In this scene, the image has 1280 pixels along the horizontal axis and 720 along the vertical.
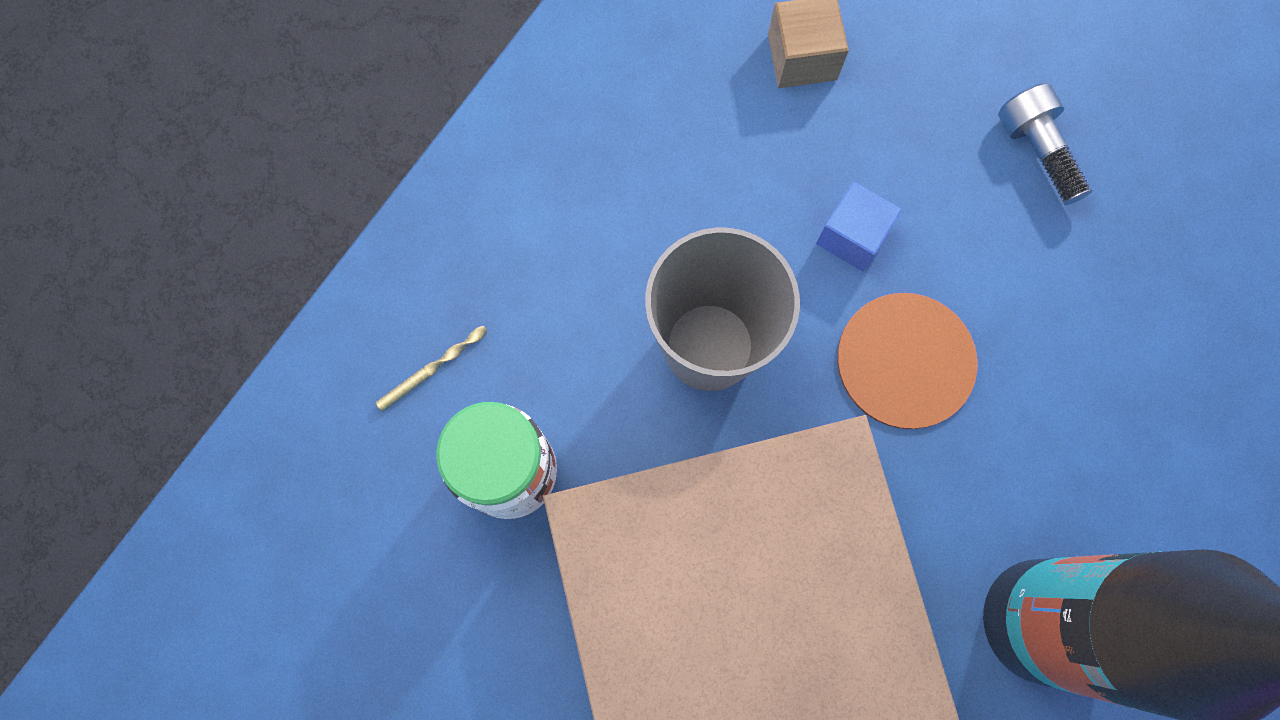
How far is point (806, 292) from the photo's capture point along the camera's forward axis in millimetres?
661

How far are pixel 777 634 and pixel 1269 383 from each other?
37.6 cm

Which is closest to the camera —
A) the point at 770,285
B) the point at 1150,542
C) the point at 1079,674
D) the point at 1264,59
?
the point at 1079,674

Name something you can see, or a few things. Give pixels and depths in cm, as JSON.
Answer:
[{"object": "coaster", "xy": [907, 361], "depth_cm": 64.6}]

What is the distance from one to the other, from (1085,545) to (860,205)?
0.850 ft

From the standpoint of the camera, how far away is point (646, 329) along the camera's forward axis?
0.66 metres

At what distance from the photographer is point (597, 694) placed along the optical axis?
0.54m

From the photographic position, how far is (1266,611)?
0.38 m

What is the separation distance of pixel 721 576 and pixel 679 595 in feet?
0.09

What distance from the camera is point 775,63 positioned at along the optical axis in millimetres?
689

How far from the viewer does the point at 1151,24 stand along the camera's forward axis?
27.73 inches

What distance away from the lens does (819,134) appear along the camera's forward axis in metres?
0.69

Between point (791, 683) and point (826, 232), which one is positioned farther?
point (826, 232)

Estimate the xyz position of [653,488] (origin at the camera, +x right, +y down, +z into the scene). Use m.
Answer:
(0.008, 0.074, 0.569)

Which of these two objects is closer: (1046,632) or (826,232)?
(1046,632)

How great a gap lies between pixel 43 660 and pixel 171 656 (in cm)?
7.9

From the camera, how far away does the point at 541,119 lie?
2.261 ft

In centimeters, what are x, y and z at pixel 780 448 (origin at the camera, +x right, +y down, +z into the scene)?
(8.2, 5.2, 57.4)
